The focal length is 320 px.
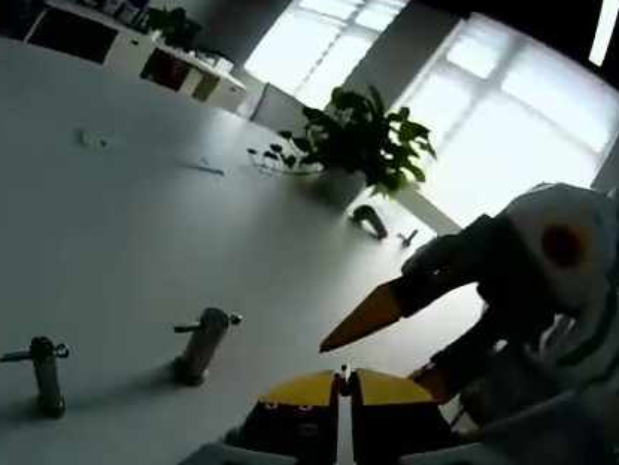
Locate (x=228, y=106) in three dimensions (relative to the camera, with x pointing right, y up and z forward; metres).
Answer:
(-0.871, 1.323, 3.095)

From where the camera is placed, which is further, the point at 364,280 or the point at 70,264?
the point at 364,280

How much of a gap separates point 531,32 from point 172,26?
3338mm

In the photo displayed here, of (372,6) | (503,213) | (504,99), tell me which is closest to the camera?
(503,213)

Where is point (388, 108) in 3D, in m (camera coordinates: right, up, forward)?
(0.694, 1.126, 2.636)

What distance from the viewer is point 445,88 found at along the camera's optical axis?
238.2cm

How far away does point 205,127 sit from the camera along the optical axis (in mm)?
799

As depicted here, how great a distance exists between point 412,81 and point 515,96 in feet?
3.057

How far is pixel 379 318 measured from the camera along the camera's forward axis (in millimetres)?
158

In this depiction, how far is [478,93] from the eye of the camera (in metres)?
2.212

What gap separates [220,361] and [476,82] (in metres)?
2.837

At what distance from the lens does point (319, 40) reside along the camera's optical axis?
130.11 inches

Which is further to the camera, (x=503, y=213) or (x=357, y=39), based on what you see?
(x=357, y=39)

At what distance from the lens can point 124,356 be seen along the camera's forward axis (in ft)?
0.610

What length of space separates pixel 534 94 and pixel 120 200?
281.6cm

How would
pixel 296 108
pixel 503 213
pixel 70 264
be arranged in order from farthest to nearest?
pixel 296 108 → pixel 70 264 → pixel 503 213

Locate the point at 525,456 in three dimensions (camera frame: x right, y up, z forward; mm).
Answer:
(207, -225, 198)

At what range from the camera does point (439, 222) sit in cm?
235.6

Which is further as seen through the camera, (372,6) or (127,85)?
(372,6)

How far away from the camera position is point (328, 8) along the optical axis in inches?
129.25

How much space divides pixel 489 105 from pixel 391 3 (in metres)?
1.754

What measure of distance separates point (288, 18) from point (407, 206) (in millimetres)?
3162

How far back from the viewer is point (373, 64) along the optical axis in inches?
108.16
